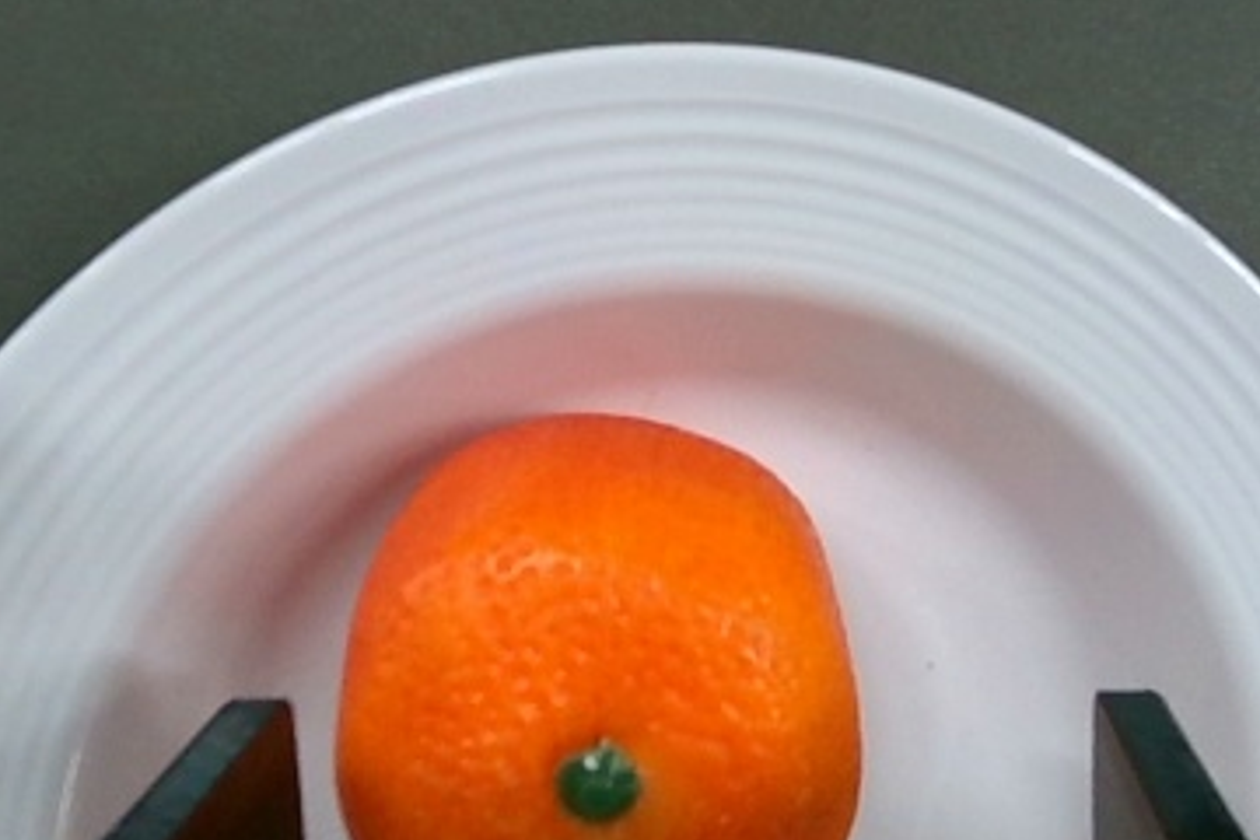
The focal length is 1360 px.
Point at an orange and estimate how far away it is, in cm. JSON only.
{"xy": [603, 736], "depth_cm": 13.7}
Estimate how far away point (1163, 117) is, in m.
0.218
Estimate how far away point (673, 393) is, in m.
0.192
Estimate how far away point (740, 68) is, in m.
0.176
